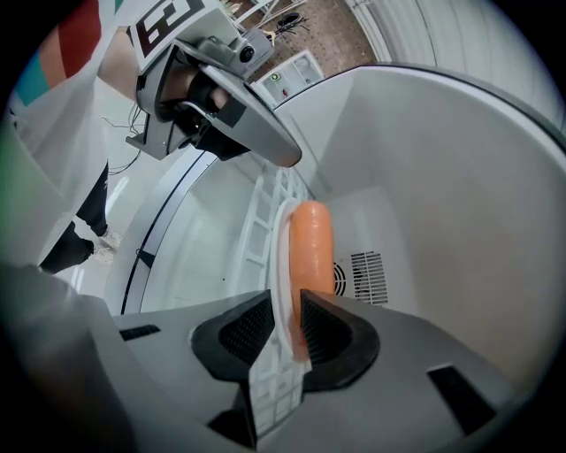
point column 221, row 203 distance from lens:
11.9 inches
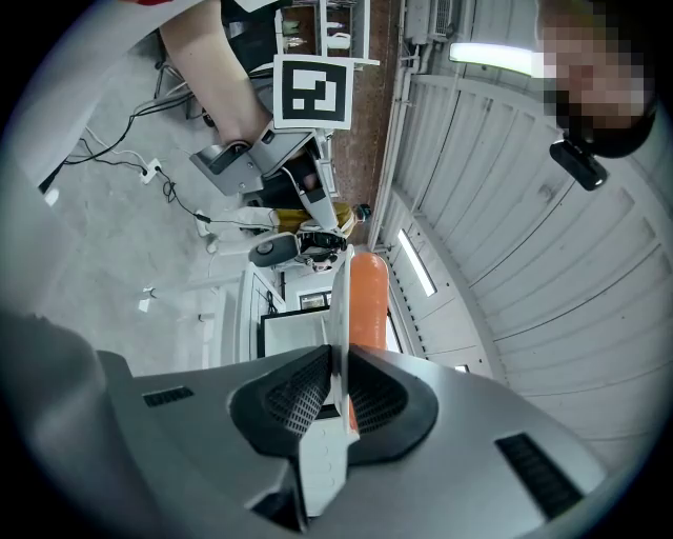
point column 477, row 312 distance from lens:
58.4 inches
